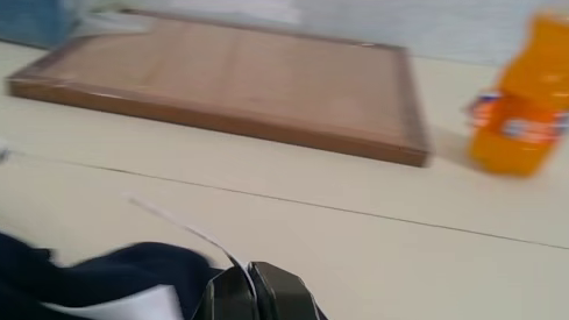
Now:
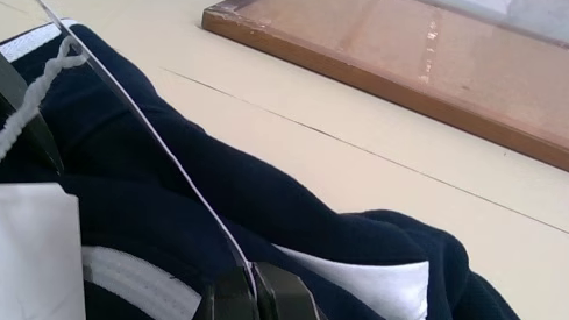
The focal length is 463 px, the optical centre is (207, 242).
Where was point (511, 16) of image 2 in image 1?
[305, 26]
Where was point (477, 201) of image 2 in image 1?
[271, 204]
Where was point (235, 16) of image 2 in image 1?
[38, 78]
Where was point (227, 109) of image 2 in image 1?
[29, 172]
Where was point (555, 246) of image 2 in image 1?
[341, 228]
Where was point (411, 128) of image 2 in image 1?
[214, 148]
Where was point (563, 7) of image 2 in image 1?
[343, 11]
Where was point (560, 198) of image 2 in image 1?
[348, 182]
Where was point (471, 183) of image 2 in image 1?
[267, 187]
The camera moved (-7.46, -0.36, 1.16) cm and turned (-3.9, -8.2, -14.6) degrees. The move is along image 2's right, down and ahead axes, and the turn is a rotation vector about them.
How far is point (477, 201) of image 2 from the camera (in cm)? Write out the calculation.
Same point in image 1: (271, 204)
Lens distortion: small
With the camera's turn undone = (271, 204) rotated by (3.9, 8.2, 14.6) degrees = (352, 197)
Disparity in x = 352 - 477 = -125 px
Pixels from centre = 352 - 207 = 145 px
Depth = (focal length * move right - pixels from centre * move ahead) / disparity = (463 * (-7.46) - 145 * 1.16) / (-125) = (-3453.98 - 168.2) / (-125) = -3622.18 / (-125) = 29.0 cm
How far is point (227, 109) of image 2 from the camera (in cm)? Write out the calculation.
Same point in image 1: (29, 172)
Lens distortion: small
With the camera's turn undone = (29, 172) rotated by (3.9, 8.2, 14.6) degrees = (125, 110)
Disparity in x = 125 - 227 = -102 px
Pixels from centre = 125 - 207 = -82 px
Depth = (focal length * move right - pixels from centre * move ahead) / disparity = (463 * (-7.46) - (-82) * 1.16) / (-102) = (-3453.98 - (-95.12)) / (-102) = -3358.86 / (-102) = 32.9 cm
